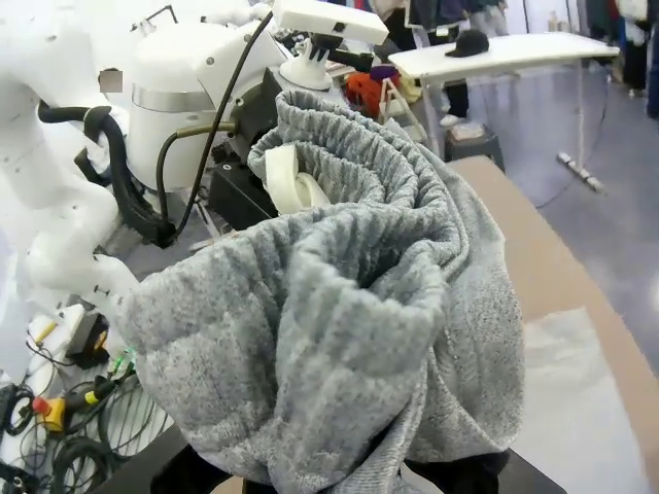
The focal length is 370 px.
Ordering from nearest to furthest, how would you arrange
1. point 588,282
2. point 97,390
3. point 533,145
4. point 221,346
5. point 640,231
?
point 221,346, point 588,282, point 97,390, point 640,231, point 533,145

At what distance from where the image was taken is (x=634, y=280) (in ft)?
4.124

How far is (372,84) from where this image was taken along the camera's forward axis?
277.9cm

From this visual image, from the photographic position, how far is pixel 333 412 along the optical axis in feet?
0.220

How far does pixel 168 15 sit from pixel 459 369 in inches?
101.61

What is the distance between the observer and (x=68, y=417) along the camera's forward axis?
26.84 inches

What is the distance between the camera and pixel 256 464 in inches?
2.92

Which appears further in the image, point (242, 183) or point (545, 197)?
point (545, 197)

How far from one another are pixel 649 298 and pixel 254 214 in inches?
67.42

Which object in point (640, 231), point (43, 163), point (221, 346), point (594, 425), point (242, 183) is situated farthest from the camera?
point (640, 231)

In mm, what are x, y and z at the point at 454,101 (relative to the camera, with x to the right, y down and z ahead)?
(1026, -1289, 2776)

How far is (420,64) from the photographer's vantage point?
154.8 cm

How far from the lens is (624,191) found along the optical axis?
5.461 feet

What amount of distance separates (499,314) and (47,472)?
937 millimetres

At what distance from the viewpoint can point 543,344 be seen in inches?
14.94

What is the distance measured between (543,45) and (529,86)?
2.167 metres

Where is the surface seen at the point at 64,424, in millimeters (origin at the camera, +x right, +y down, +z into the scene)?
(-630, 395, 662)

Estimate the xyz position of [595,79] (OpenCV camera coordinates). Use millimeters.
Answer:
(2874, -1928, 2968)

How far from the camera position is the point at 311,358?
0.221 ft

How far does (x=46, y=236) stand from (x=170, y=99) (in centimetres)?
48.2

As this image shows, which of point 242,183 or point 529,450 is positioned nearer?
point 242,183

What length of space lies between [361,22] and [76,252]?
620 mm

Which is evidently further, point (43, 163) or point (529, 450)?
point (43, 163)
